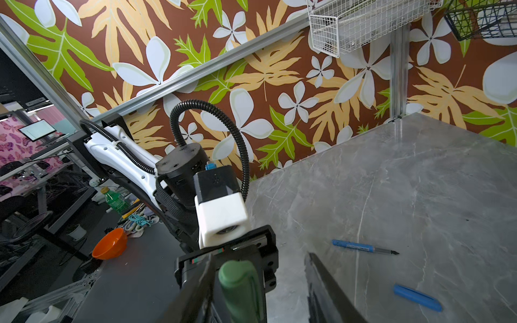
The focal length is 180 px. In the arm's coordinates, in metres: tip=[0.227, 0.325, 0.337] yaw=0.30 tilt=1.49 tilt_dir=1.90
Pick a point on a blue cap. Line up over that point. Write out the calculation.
Blue cap: at (416, 297)
Where the gripper would land: (256, 264)
Error right in the picture: about 0.161 m
Error up in the picture: about 0.085 m (measured in the arm's xy plane; from this camera angle, the point appears below the landing spot)
Picture right, in the arm's axes = (cos(yaw), sin(yaw)) = (cos(0.30), sin(0.30)) = (0.955, 0.296)
Picture up, in the arm's axes = (-sin(yaw), cos(yaw)) = (-0.296, 0.955)
Move = error right * picture right + error up * picture up = 0.161 * (0.955, 0.296) + 0.085 * (-0.296, 0.955) = (0.129, 0.129) m
New position = tip + move = (0.227, 0.325) + (0.129, 0.129) = (0.356, 0.454) m
Length of the move = sqrt(0.129^2 + 0.129^2) = 0.182 m
Lined up already (within 0.02 m)? 0.182 >= 0.02, so no
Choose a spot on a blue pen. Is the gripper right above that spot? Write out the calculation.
Blue pen: at (363, 248)
Where the gripper would land: (256, 264)
Error right in the picture: about 0.124 m
Error up in the picture: about 0.178 m
Picture right, in the arm's axes = (cos(yaw), sin(yaw)) = (cos(0.30), sin(0.30)) = (0.955, 0.296)
Picture up, in the arm's axes = (-sin(yaw), cos(yaw)) = (-0.296, 0.955)
Move = error right * picture right + error up * picture up = 0.124 * (0.955, 0.296) + 0.178 * (-0.296, 0.955) = (0.066, 0.207) m
New position = tip + move = (0.227, 0.325) + (0.066, 0.207) = (0.293, 0.532) m
Length of the move = sqrt(0.066^2 + 0.207^2) = 0.217 m
Lined up (within 0.02 m)? 0.217 >= 0.02, so no
